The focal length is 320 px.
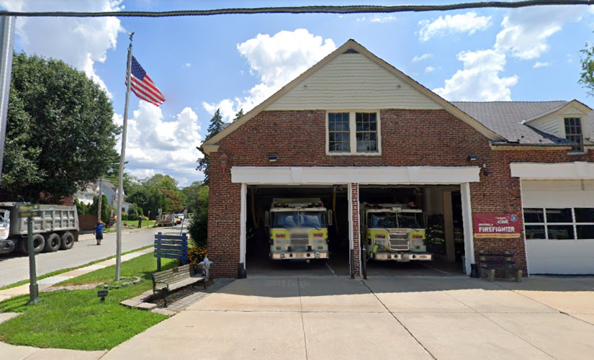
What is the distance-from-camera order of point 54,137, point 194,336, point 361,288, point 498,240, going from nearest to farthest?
point 194,336 < point 361,288 < point 498,240 < point 54,137

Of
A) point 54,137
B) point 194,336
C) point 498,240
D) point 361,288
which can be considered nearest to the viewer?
point 194,336

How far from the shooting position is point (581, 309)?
7.50 metres

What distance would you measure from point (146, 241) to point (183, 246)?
16.4 metres

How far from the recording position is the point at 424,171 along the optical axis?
36.5 ft

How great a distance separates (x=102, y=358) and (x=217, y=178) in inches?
267

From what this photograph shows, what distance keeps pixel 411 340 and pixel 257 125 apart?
26.9 feet

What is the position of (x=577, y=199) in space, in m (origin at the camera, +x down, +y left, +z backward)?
(0.75, -10.59, -11.93)

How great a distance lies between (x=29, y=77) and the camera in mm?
22562

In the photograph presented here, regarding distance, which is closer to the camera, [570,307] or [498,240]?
[570,307]

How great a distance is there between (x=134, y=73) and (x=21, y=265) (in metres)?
10.7

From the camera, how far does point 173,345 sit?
17.3 ft

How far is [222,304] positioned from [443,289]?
637 centimetres

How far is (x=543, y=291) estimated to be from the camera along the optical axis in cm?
909

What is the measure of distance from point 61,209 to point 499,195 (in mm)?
23035

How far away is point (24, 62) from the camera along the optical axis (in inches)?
914

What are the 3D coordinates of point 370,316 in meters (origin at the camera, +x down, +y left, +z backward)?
(2.94, -1.58, -6.81)

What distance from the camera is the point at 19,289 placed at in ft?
30.9

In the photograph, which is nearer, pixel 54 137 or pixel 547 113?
pixel 547 113

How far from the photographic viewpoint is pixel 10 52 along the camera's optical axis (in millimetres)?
4500

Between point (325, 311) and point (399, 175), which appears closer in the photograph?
point (325, 311)

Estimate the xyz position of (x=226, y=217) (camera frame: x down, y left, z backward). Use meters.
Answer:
(1.27, 2.41, -10.79)

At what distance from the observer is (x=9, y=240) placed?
1562 cm
